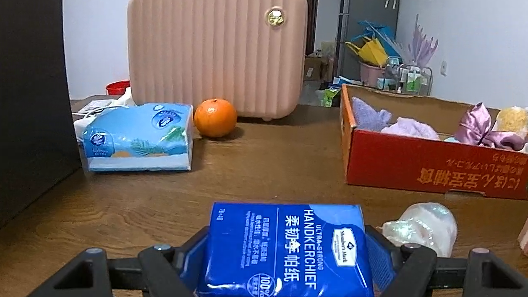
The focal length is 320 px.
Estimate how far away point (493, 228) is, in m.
0.29
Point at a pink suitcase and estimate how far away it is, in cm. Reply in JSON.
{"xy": [226, 35], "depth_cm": 46.5}
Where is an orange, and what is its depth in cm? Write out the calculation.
Location: (214, 115)
Endpoints: (215, 98), (215, 137)
Apparent size = 137 - 98 = 39 px
Real size ≈ 5.8 cm
Depth = focal length × real size / apparent size = 320 × 5.8 / 39 = 47.6 cm
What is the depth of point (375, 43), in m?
2.57
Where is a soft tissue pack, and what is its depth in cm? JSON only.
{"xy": [273, 259], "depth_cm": 12.3}
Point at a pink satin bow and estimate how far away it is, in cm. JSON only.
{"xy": [475, 130], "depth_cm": 39.1}
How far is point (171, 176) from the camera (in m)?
0.36
